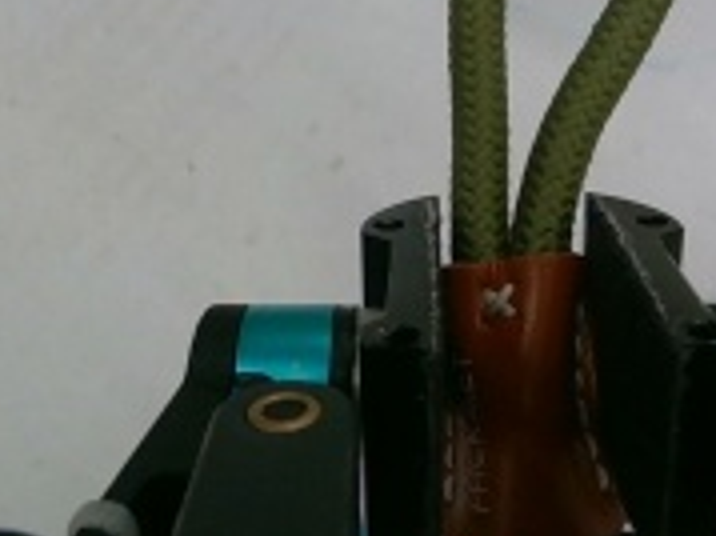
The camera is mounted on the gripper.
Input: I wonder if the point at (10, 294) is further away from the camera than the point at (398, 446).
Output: Yes
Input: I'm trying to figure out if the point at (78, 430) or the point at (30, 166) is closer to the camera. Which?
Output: The point at (78, 430)
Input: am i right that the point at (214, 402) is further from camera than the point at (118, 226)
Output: No
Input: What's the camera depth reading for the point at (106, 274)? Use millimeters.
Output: 253 millimeters
